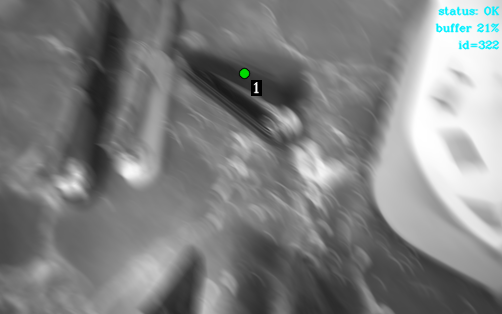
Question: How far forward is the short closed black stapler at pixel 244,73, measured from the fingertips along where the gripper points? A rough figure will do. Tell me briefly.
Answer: Something like 3 inches.

